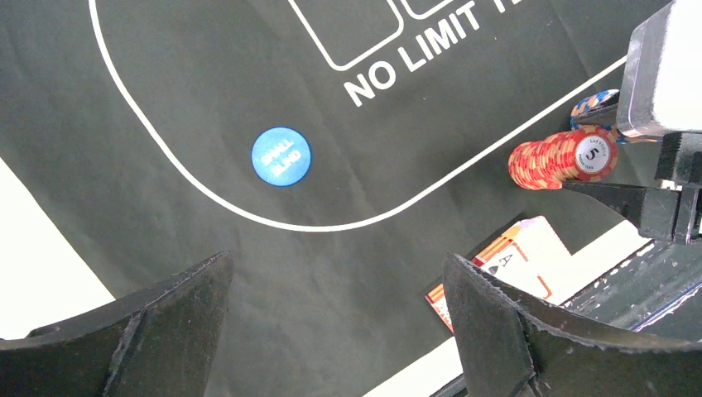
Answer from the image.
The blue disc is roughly 0.049m across.
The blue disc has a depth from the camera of 0.296m.
